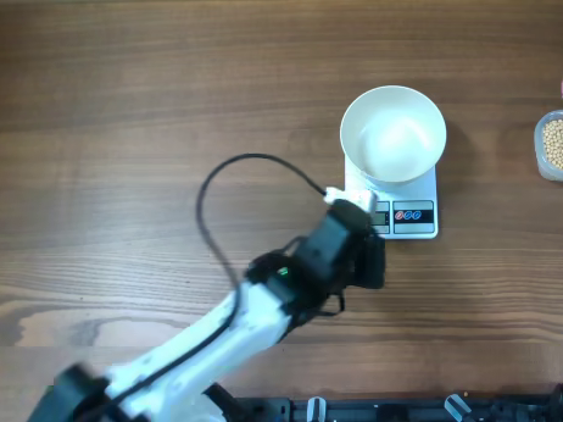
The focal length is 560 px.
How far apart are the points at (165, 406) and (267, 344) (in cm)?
13.1
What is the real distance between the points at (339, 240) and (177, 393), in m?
0.22
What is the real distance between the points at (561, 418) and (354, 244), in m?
0.36
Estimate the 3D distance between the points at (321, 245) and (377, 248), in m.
0.13
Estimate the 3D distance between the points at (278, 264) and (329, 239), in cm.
6.1
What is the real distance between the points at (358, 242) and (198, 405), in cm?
27.1
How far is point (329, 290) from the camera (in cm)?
65.8
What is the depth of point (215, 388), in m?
0.71
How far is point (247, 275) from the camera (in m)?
0.57
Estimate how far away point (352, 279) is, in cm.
71.0
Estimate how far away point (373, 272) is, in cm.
72.5
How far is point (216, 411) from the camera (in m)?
0.67
